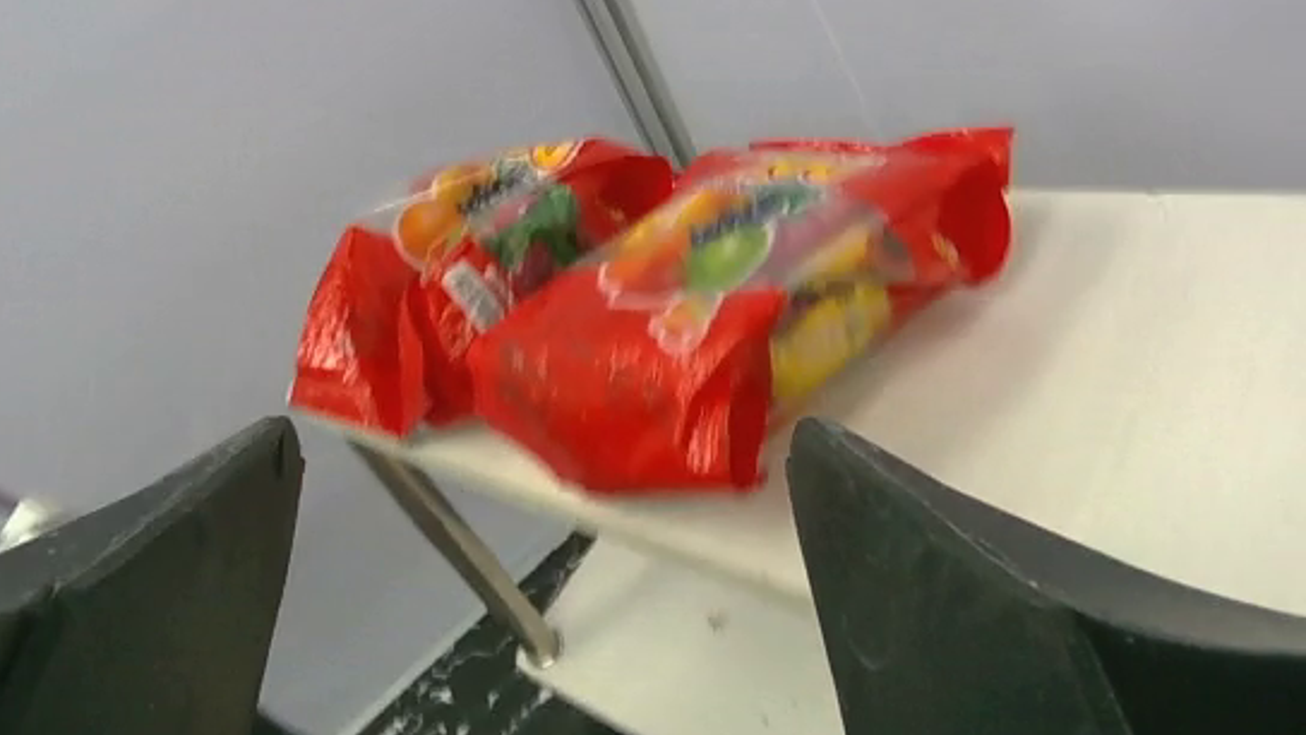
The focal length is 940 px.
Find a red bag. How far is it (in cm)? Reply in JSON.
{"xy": [646, 373], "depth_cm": 28.9}
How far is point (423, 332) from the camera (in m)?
0.40
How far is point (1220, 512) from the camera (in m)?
0.25
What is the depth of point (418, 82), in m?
0.71
